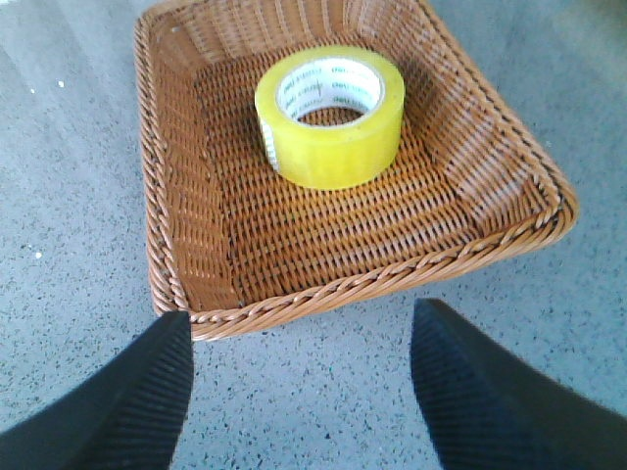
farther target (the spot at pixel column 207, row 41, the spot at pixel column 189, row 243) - The spot at pixel column 207, row 41.
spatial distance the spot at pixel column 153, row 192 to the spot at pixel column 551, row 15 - 0.426 meters.
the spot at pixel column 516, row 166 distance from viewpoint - 0.302 meters.
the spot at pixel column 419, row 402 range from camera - 0.113 meters.
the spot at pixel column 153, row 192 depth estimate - 0.302 meters.
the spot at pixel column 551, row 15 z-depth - 0.485 meters.
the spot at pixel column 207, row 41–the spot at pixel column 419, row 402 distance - 0.422 meters.
